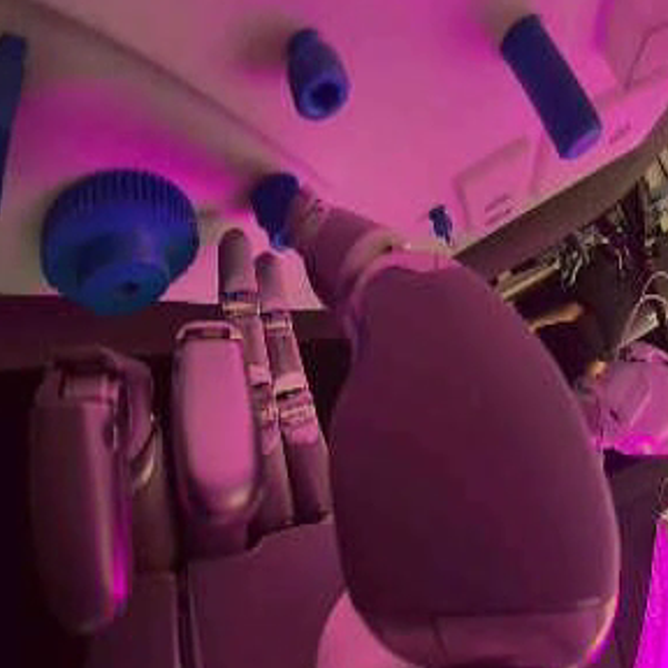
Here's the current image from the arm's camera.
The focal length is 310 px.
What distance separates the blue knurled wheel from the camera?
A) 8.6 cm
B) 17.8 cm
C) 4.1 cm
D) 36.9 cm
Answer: A
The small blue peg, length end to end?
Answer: 1.9 cm
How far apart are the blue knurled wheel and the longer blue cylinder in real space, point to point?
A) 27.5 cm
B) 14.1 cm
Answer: B
